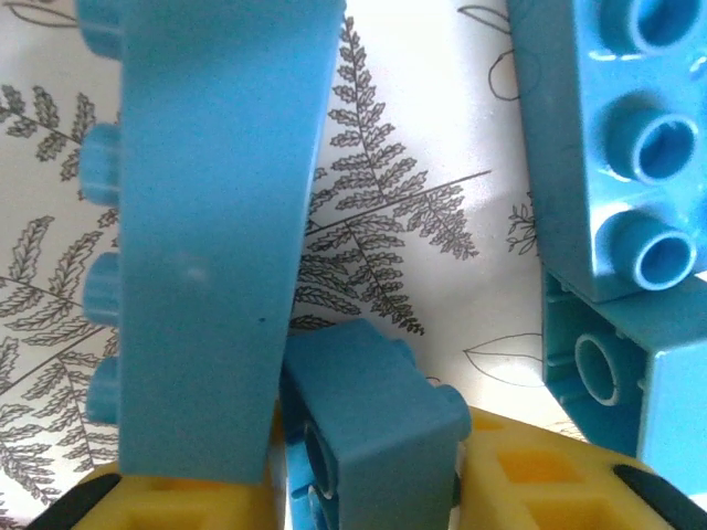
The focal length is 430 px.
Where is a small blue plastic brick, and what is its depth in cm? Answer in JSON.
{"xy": [373, 435], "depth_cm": 5.9}
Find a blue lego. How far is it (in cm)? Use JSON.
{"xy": [204, 166], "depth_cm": 4.2}
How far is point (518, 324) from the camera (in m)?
0.091
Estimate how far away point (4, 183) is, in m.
0.071
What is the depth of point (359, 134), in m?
0.073
